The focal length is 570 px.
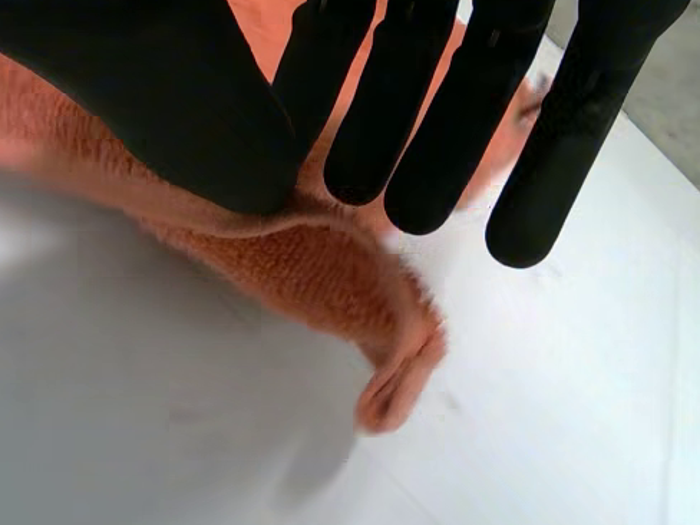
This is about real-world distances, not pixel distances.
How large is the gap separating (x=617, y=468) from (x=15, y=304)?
22.1cm

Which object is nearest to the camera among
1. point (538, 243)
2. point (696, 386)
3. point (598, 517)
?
point (538, 243)

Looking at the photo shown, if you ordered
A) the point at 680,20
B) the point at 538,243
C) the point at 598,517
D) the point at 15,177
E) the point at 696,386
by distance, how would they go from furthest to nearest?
1. the point at 680,20
2. the point at 696,386
3. the point at 598,517
4. the point at 15,177
5. the point at 538,243

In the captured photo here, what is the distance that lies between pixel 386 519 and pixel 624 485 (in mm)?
121

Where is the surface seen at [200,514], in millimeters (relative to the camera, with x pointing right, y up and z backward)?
(-34, -57, -129)

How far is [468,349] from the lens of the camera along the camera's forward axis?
0.705ft

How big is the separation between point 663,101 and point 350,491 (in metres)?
0.564

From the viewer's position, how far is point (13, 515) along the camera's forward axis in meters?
0.109

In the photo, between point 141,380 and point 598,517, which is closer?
point 141,380

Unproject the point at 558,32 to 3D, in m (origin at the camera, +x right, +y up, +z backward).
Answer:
(0.216, 0.238, -0.576)

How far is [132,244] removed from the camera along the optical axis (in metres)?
0.157

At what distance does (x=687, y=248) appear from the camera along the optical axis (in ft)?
1.438

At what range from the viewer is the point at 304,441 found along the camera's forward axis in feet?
0.507

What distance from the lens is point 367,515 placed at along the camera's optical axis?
0.152m

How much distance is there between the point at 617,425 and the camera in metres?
0.244

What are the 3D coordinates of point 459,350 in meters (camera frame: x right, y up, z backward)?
(0.041, -0.033, -0.212)

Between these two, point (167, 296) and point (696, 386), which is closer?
point (167, 296)

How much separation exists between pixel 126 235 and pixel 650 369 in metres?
0.261

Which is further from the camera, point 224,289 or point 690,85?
point 690,85

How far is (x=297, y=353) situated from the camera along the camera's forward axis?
0.169 meters

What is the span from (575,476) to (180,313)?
15.6 cm

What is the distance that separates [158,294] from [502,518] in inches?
4.95

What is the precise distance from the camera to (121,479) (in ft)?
0.405
